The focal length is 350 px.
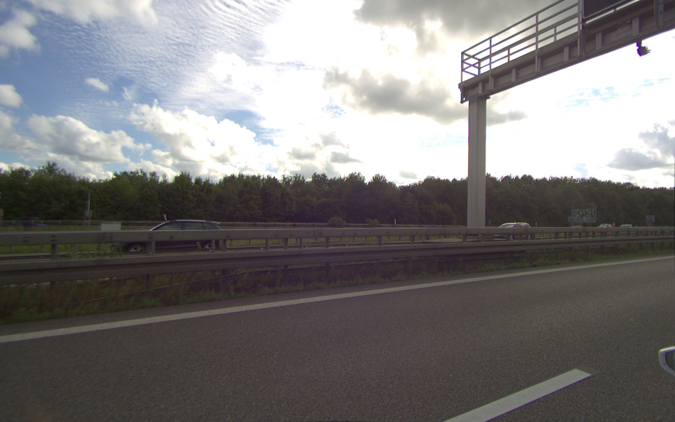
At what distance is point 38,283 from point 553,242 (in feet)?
47.5

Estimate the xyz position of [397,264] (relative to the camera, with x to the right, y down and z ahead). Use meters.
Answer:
(1.51, 1.27, 9.06)

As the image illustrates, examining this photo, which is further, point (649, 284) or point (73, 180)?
point (73, 180)

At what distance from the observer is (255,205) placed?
51935mm

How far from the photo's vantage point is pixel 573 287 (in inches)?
289

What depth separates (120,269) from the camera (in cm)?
568

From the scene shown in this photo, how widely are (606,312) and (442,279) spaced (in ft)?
10.4

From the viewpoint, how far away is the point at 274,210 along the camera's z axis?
181 ft

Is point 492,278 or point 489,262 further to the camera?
point 489,262

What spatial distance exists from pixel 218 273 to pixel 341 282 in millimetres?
2577

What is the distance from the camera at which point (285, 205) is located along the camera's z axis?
182 ft

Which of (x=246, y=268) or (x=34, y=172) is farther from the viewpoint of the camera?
(x=34, y=172)

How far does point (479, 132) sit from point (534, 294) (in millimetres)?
6936

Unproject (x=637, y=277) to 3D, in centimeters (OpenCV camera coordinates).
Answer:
(756, 155, 879)

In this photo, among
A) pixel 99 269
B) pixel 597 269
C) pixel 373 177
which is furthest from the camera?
pixel 373 177

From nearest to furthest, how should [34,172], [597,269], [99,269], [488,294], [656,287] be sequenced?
[99,269] → [488,294] → [656,287] → [597,269] → [34,172]

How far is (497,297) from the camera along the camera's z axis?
6428mm

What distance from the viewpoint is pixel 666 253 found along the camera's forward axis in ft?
49.6

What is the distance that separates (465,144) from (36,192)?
54.0m

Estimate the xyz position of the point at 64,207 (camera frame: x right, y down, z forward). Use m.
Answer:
(-35.28, -0.71, 44.32)

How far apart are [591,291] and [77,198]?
177 ft

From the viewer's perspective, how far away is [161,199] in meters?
46.9

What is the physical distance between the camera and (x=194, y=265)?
6.22 meters
